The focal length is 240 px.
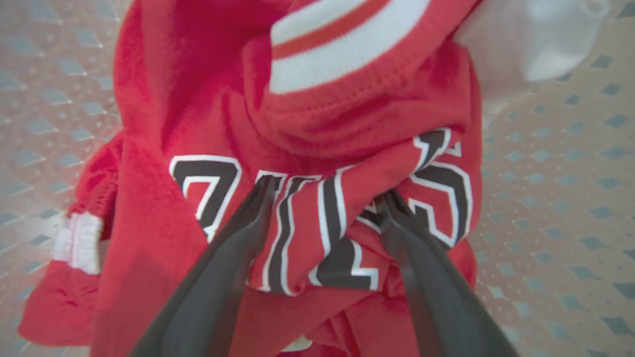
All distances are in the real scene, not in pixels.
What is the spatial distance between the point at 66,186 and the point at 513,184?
0.223m

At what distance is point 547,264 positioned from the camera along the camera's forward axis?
10.8 centimetres

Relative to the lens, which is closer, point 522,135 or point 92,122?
point 92,122

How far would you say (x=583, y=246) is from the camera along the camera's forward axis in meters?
0.097

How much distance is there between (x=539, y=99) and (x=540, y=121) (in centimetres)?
1.1

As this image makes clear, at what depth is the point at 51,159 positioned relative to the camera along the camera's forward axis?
9.0 cm

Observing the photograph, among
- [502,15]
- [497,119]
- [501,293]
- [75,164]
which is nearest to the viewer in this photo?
[502,15]

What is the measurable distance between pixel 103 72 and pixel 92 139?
0.098 ft

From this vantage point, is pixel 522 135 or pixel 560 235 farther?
pixel 522 135

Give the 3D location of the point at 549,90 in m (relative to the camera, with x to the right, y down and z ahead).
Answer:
(0.114, -0.040, 0.115)

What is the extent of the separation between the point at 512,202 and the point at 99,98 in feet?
0.688

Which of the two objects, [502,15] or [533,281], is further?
[533,281]

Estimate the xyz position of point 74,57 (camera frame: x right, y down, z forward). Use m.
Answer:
(-0.087, -0.041, 0.081)

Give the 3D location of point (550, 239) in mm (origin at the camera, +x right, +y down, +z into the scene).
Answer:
(110, 32, 111)

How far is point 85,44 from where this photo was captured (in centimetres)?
8.2

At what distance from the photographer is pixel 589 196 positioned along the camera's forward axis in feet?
0.328

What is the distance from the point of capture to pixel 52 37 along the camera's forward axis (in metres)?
0.073

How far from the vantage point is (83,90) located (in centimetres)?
8.9

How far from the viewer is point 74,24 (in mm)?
76

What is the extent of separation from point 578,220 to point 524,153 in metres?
0.045

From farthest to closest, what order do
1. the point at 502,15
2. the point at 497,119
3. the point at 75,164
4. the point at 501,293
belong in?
1. the point at 497,119
2. the point at 501,293
3. the point at 75,164
4. the point at 502,15

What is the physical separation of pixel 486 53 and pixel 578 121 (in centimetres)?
6.2

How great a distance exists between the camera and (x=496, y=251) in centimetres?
13.5
